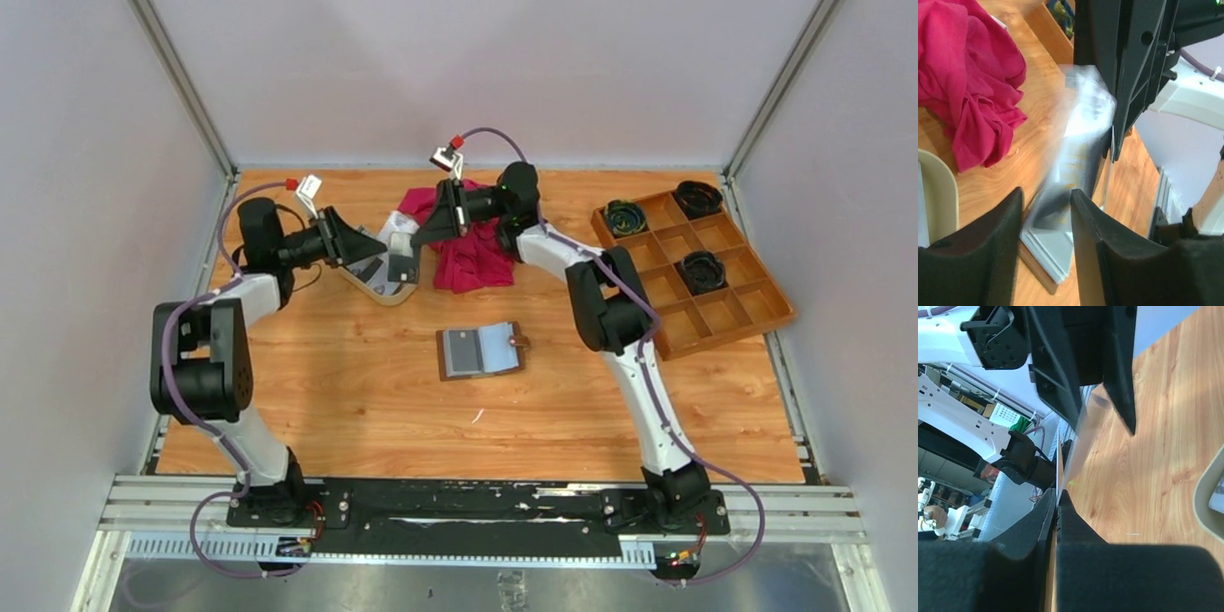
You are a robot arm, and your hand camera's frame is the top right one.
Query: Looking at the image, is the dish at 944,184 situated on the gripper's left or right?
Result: left
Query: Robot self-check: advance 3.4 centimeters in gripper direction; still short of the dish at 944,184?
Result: Yes.
